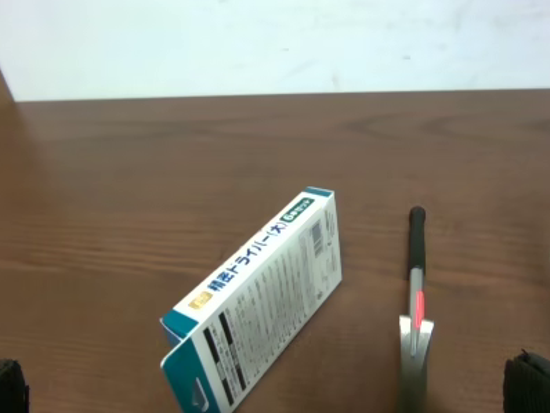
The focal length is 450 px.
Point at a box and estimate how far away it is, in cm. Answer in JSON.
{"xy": [232, 323], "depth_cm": 23.0}
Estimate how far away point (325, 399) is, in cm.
25.8
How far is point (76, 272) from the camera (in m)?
0.365
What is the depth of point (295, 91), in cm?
61.4
